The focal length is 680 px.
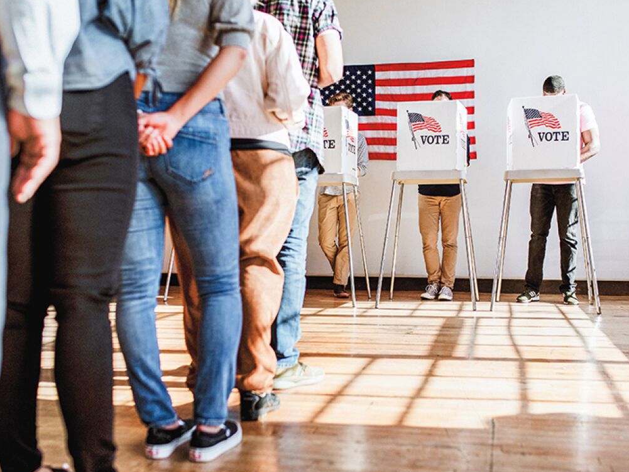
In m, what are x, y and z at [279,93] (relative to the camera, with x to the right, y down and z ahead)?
(-0.08, -0.32, 1.52)

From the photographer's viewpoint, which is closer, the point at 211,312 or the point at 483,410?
the point at 211,312

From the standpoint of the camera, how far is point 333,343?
2700mm

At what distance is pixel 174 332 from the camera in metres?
3.05

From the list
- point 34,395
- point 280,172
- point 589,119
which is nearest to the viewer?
point 34,395

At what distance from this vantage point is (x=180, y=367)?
2282mm

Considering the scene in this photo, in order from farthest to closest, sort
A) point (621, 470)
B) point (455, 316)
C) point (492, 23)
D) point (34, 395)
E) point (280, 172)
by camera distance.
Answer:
point (492, 23)
point (455, 316)
point (280, 172)
point (621, 470)
point (34, 395)

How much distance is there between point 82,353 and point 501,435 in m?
0.93

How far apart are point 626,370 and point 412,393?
2.54 feet

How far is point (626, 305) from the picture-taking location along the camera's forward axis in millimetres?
4180

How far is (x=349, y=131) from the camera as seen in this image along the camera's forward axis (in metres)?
4.04

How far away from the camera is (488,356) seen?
241 centimetres

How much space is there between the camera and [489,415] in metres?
1.64

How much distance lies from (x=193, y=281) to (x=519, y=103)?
2.61 metres

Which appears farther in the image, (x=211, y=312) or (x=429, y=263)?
(x=429, y=263)

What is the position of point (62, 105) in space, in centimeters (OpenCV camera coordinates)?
(-34, -17, 92)

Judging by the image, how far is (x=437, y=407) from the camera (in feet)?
5.66

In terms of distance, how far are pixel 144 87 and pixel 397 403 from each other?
1031mm

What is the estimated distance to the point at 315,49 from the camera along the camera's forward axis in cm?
205

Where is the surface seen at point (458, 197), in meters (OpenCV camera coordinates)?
(1.01, -0.27, 4.75)

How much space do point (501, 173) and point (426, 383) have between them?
354 cm

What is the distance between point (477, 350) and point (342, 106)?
1.90m

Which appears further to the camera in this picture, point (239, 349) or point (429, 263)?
point (429, 263)
